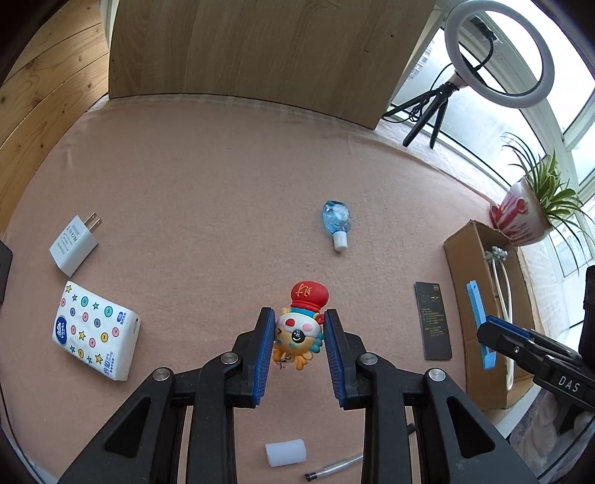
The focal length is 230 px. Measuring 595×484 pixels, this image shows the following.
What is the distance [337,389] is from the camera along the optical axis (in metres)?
0.073

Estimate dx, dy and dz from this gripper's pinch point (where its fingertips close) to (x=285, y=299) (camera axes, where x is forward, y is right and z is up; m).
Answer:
(0.061, -0.011, -0.004)

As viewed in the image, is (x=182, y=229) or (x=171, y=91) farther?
(x=171, y=91)

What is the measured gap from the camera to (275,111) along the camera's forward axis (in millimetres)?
325

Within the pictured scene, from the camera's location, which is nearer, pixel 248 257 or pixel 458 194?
pixel 248 257

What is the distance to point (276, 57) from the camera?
0.274 meters

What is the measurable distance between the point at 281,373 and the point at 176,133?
1.003 feet

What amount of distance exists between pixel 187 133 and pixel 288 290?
24.3 cm

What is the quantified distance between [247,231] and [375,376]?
17.3 centimetres

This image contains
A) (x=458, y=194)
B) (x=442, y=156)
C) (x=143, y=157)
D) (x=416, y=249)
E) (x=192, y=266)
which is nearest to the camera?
(x=192, y=266)

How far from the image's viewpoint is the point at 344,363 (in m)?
0.076

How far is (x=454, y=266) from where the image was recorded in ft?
0.876

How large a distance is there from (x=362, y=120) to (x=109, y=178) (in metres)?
0.434

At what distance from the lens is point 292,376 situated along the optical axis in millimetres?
163

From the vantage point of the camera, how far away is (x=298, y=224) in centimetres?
23.1

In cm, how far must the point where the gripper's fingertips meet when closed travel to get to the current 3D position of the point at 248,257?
8.7

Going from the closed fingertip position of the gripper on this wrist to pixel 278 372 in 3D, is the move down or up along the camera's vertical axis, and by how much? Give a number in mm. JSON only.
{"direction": "down", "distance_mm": 58}

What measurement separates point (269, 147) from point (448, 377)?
0.972 feet

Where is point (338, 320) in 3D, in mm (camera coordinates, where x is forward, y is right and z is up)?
(107, 19, -32)

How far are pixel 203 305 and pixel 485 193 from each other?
2.494 feet

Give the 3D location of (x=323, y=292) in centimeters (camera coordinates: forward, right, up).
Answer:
(12.4, 1.4, -2.1)

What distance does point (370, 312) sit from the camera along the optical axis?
0.209 meters

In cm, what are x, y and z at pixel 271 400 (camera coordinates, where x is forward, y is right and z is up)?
(14.9, -2.1, -11.2)

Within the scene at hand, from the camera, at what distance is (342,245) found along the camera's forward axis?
221 mm

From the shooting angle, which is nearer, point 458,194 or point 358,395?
point 358,395

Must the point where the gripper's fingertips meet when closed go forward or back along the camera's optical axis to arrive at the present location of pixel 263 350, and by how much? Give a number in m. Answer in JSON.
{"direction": "back", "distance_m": 0.043}

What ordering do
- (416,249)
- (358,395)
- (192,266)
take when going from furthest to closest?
(416,249) > (192,266) > (358,395)
